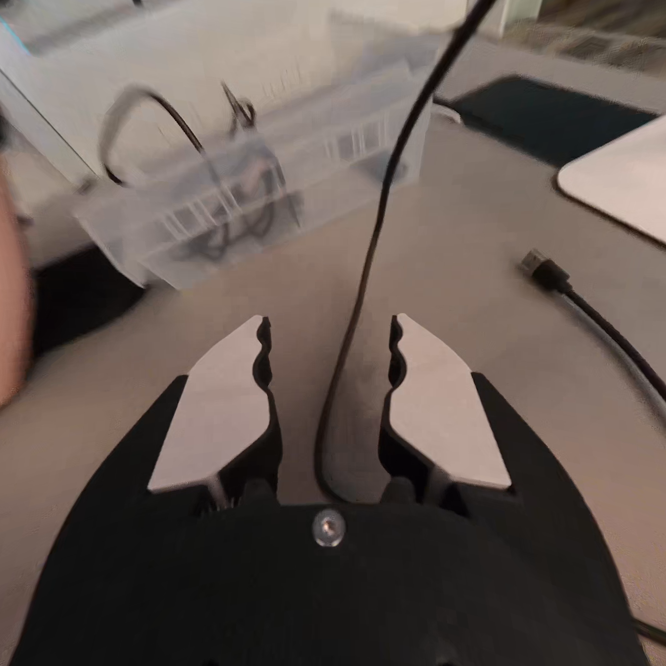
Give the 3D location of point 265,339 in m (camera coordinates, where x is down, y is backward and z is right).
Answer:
(0.003, -0.123, -0.030)

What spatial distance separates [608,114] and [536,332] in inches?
10.89

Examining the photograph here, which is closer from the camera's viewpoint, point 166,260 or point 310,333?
point 310,333

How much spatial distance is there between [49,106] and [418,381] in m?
2.932

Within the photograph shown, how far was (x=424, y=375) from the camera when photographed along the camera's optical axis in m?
0.090

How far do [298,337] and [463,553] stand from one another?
179 millimetres

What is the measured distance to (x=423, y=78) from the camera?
0.678 feet

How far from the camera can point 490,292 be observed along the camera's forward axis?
20.2 centimetres

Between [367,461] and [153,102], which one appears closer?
[367,461]

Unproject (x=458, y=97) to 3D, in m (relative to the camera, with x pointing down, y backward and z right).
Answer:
(-0.303, -0.359, 0.162)

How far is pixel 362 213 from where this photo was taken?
27.8 cm

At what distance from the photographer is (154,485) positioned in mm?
61

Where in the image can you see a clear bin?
(224, 208)

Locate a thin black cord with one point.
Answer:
(380, 223)

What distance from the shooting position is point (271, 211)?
0.802 feet

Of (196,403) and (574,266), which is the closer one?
(196,403)

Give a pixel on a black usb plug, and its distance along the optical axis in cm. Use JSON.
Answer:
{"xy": [545, 269], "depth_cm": 18.7}

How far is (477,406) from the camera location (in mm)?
79

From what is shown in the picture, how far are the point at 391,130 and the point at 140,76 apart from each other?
8.648ft

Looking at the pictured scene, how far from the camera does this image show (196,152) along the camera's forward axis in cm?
34.9
